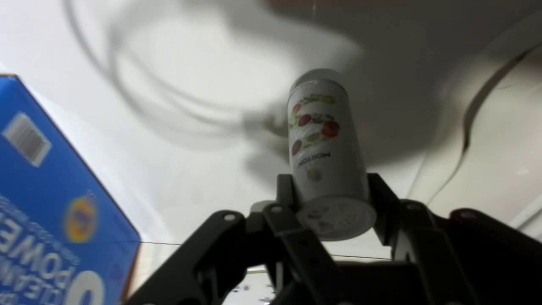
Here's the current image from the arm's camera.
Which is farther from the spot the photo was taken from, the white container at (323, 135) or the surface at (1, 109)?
The surface at (1, 109).

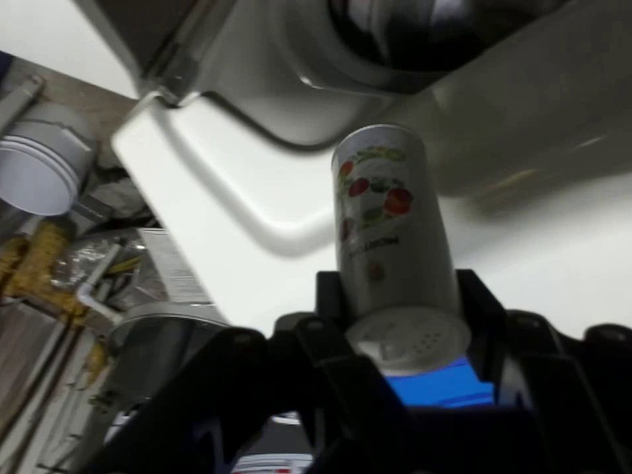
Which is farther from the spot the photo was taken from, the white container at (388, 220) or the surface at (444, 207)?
The surface at (444, 207).

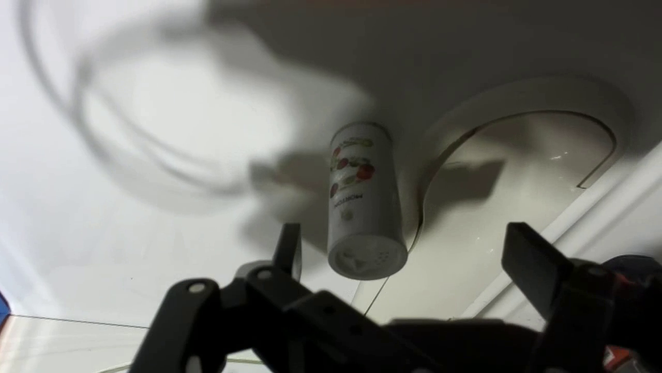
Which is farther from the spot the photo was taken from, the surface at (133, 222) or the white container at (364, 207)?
The surface at (133, 222).

